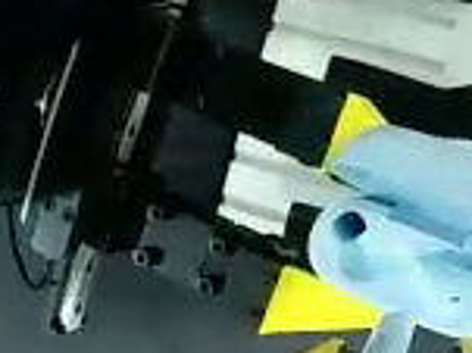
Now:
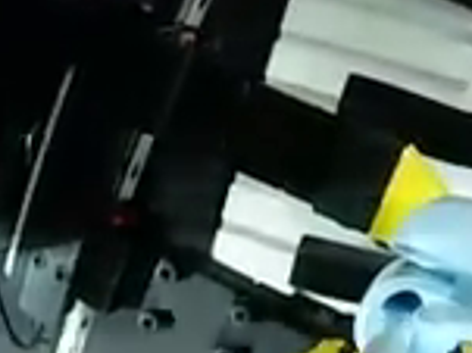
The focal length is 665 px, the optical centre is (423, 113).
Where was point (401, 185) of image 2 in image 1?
[348, 125]
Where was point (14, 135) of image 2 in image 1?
[30, 99]
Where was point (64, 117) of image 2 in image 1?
[71, 82]
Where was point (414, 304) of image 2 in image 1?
[359, 227]
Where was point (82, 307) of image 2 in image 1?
[86, 250]
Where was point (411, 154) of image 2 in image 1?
[353, 95]
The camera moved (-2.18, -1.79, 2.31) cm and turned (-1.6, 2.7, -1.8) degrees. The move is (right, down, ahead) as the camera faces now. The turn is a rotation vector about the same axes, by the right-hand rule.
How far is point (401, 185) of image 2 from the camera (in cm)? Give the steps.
In image 1: (348, 125)
Lens distortion: small
Corrected for the turn = (348, 125) rotated by (1.6, -2.7, 1.8) degrees = (316, 104)
Parallax in x = 316 - 401 = -85 px
Pixels from centre = 316 - 423 = -107 px
Depth = (focal length * move right - pixels from centre * move ahead) / parallax = (665 * (-2.18) - (-107) * 2.31) / (-85) = (-1449.7 - (-247.17)) / (-85) = -1202.53 / (-85) = 14.1 cm
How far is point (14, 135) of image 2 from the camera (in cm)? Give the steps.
In image 1: (30, 99)
Lens distortion: too large to triangulate
Estimated depth: about 12.2 cm
